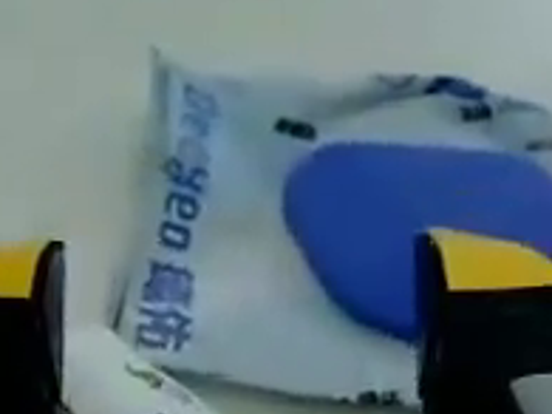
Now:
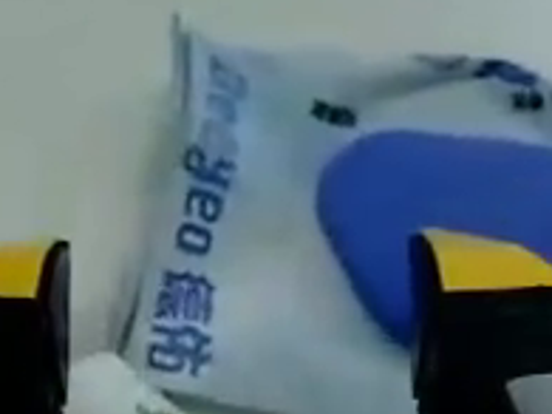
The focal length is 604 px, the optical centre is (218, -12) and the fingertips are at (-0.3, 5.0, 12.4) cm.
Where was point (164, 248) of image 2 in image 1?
[148, 243]
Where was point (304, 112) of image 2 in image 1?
[269, 127]
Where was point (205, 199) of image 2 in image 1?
[182, 202]
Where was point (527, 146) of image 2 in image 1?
[477, 152]
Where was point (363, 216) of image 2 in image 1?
[327, 216]
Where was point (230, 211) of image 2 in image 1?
[206, 212]
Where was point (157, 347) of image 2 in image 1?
[144, 326]
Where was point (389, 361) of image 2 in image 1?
[358, 341]
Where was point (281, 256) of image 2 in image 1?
[253, 250]
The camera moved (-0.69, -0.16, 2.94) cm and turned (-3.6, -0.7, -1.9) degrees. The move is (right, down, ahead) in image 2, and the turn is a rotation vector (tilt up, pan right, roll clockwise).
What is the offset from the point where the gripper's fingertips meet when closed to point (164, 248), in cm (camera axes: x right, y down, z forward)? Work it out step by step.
In image 1: (148, 243)
Lens distortion: significant, but it mostly cancels in the depth
Corrected for the turn = (148, 243) rotated by (3.6, 0.7, 1.9) degrees = (149, 197)
Parallax in y = 197 - 248 = -51 px
Pixels from centre = 197 - (-12) = 209 px
Depth = (focal length * move down - pixels from centre * move ahead) / parallax = (604 * (-0.16) - 209 * 2.94) / (-51) = (-96.64 - 614.46) / (-51) = -711.1 / (-51) = 13.9 cm
Right of the camera ~ -1.3 cm
Down from the camera ~ 6.4 cm
Offset = (right, down, depth) - fingertips = (-1.3, 6.4, 13.9) - (-0.3, 5.0, 12.4) = (-1.0, 1.4, 1.5) cm
Between the fingers? maybe
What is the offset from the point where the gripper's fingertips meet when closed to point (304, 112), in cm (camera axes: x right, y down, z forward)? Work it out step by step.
In image 1: (269, 127)
Lens distortion: small
Corrected for the turn = (269, 127) rotated by (3.6, 0.7, 1.9) degrees = (272, 89)
Parallax in x = 272 - 304 = -32 px
Pixels from centre = 272 - 218 = 54 px
Depth = (focal length * move right - pixels from centre * move ahead) / parallax = (604 * (-0.69) - 54 * 2.94) / (-32) = (-416.76 - 158.76) / (-32) = -575.52 / (-32) = 18.0 cm
Right of the camera = (x - centre x) * depth / focal length = (304 - 218) * 18.0 / 604 = 2.6 cm
Down from the camera = (y - centre y) * depth / focal length = (112 - (-12)) * 18.0 / 604 = 3.7 cm
Offset = (right, down, depth) - fingertips = (2.6, 3.7, 18.0) - (-0.3, 5.0, 12.4) = (2.9, -1.3, 5.6) cm
Between the fingers? no
